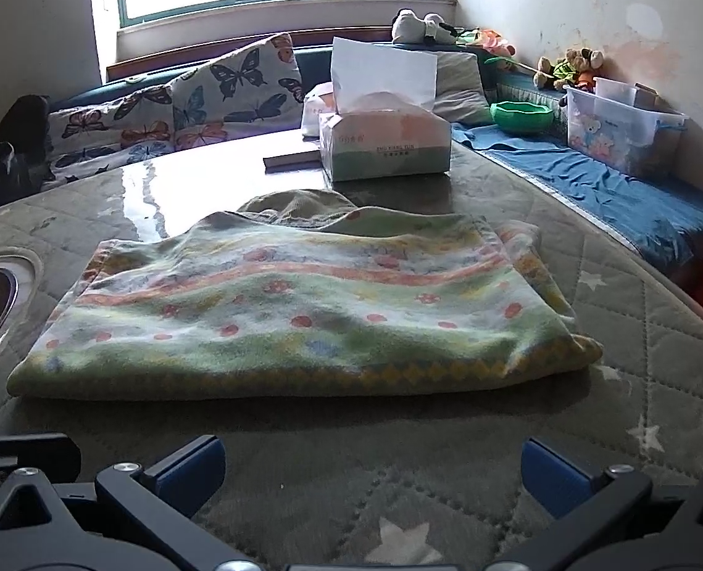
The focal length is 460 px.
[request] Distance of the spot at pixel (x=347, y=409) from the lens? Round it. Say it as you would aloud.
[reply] Nineteen centimetres.
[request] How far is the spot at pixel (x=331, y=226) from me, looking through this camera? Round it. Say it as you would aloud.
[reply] Thirty-one centimetres.
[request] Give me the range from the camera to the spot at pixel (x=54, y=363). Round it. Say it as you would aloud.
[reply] Nineteen centimetres.
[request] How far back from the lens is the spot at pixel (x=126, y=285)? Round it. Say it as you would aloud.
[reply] Twenty-six centimetres.
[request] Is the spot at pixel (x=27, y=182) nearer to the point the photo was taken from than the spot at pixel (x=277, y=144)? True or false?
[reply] False.
